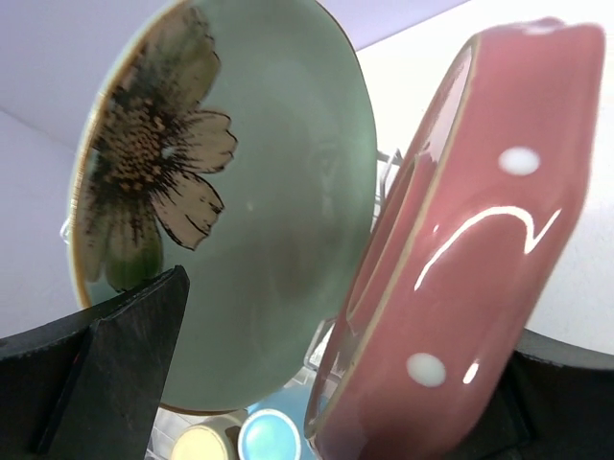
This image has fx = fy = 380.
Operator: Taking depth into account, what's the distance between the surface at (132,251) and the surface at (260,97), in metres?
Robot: approximately 0.090m
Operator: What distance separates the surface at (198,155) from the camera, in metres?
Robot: approximately 0.153m
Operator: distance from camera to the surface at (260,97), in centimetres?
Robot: approximately 17.3cm
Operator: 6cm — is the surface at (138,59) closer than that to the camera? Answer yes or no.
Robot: no
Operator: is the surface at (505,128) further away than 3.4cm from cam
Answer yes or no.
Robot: yes
